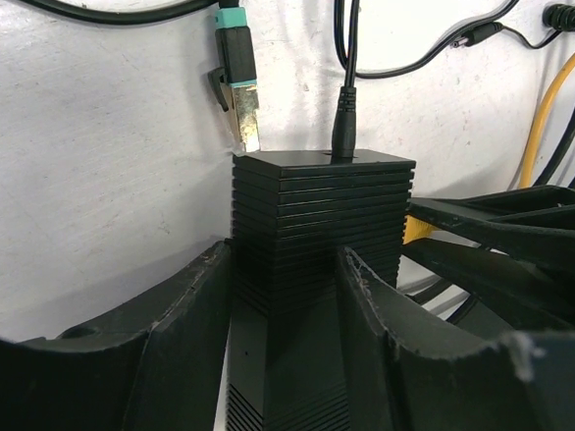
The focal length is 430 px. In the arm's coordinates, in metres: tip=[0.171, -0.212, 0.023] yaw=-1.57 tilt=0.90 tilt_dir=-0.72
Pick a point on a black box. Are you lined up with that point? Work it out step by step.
Black box: pixel (317, 203)
Going straight down, the gripper lands at: (284, 252)
Offset right in the image ≈ 0.006 m
Offset up in the image ≈ 0.019 m
Image right, in the arm's axes = (cos(yaw), sin(yaw)) = (cos(-1.57), sin(-1.57)) = (0.001, -1.000)
Image up, in the arm's axes = (-sin(yaw), cos(yaw)) = (1.000, 0.001)
Move = offset right × image right + offset up × image up = 0.006 × (0.001, -1.000) + 0.019 × (1.000, 0.001) = (0.019, -0.006) m
New position = tip + move = (0.171, -0.212) + (0.019, -0.006) = (0.190, -0.218) m
Length of the move = √(0.019² + (-0.006)²) = 0.01992 m
Lined up (within 0.02 m)? 0.01992 < 0.02, so yes
